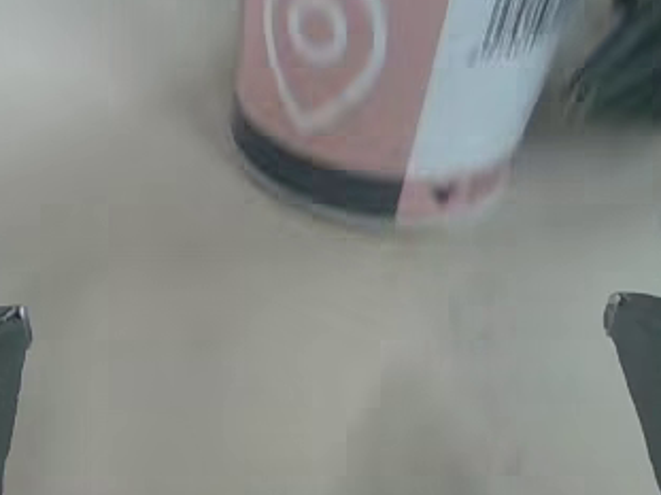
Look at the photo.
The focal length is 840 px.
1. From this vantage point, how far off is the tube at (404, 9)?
Looks like 14.5 cm.
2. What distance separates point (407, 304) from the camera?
16.3 cm from the camera.
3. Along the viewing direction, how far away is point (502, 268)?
The camera is 17.5 cm from point (502, 268).
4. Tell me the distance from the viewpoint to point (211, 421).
Roughly 13.4 cm.
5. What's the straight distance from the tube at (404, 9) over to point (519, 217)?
~6.3 cm
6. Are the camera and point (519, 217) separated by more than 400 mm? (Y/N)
N
